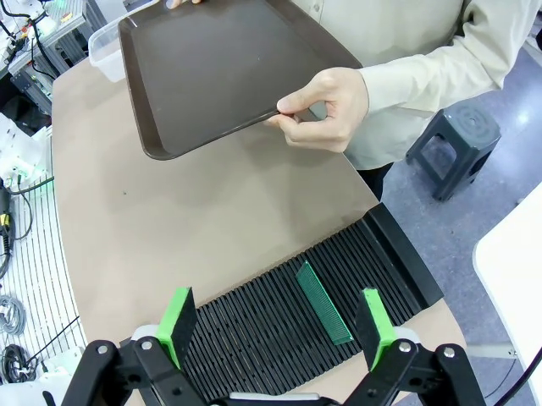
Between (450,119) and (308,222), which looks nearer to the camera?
(308,222)

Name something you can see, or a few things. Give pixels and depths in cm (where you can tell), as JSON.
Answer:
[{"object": "rack", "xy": [253, 330], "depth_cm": 43.5}, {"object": "stool", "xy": [448, 152]}]

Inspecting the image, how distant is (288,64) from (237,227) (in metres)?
0.279

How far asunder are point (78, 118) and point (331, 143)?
0.703 meters

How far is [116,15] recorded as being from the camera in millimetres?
2280

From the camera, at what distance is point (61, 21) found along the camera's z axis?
124.6 centimetres

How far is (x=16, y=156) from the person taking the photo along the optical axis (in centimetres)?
72.2

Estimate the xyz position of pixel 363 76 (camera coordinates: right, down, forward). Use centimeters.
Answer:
(11.1, -15.9, 32.6)

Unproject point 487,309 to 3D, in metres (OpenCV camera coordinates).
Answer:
(1.035, 0.476, 1.135)

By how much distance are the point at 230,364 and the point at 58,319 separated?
537 millimetres

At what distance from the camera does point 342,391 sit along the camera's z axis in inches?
15.57

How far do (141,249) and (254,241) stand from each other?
21.2cm

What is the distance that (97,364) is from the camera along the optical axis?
82mm

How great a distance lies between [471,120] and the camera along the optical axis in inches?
43.73

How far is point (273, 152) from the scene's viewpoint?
56.9 centimetres

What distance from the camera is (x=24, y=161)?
0.754 metres

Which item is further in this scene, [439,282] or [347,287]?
[439,282]

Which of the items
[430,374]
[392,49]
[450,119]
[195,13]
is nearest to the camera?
[430,374]
